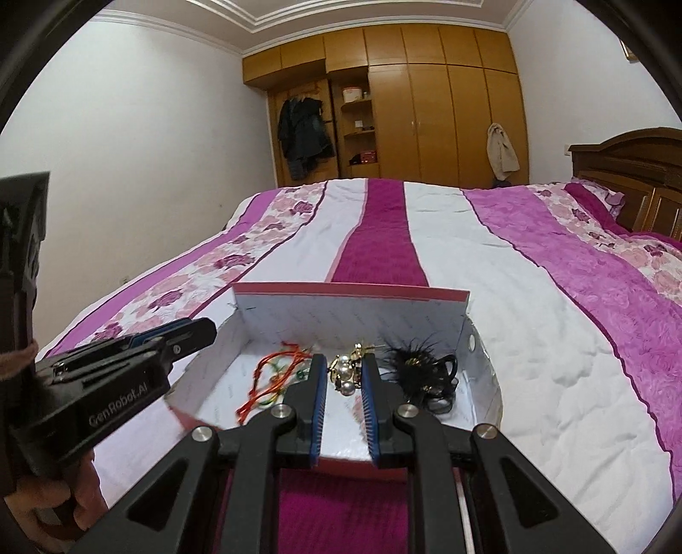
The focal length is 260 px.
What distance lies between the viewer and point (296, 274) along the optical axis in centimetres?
52.4

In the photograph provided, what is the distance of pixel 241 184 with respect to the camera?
97.04 inches

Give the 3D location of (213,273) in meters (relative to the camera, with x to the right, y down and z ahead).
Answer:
(-0.304, -0.052, 0.568)

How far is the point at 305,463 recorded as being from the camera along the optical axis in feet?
0.213

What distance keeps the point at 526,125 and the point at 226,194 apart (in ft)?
10.243

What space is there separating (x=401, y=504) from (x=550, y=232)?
0.987m

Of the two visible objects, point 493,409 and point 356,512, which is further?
point 493,409

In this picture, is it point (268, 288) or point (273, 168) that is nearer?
point (268, 288)

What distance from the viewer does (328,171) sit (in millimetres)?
2869

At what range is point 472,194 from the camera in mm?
1029

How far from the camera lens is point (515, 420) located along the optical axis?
0.176 meters

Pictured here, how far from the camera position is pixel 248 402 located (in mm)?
232

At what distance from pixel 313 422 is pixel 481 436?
0.053 metres

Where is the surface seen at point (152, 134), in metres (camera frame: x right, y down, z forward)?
(-1.391, -1.192, 1.263)

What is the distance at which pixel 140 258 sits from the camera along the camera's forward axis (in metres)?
1.402

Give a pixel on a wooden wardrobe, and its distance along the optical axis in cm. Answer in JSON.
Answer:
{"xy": [426, 107], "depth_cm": 192.6}

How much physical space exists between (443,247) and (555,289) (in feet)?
0.996

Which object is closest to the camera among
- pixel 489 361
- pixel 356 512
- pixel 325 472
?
pixel 356 512
